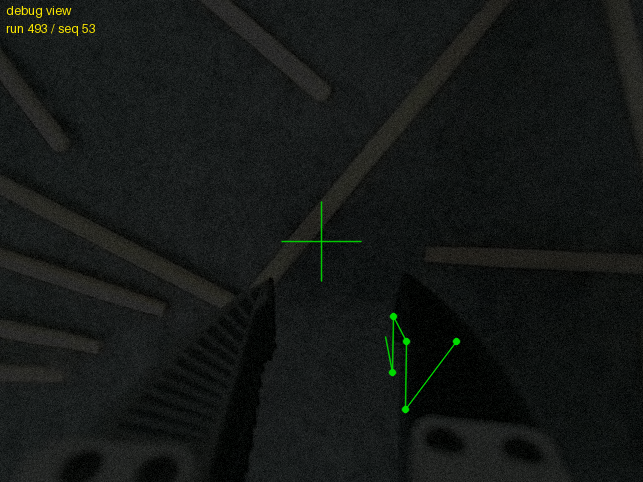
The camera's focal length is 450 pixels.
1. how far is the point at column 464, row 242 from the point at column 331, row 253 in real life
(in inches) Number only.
1.6
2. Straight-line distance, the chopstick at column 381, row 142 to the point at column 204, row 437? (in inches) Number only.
3.6
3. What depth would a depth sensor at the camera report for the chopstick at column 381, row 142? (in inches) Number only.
5.2
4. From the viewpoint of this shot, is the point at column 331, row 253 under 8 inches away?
yes
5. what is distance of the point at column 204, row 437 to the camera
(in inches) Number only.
3.1
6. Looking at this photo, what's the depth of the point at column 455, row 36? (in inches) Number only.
5.1
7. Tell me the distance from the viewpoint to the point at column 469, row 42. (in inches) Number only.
5.0
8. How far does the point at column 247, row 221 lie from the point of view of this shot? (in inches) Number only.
5.6
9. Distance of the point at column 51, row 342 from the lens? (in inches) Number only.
5.9
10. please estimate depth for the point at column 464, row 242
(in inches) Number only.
5.3
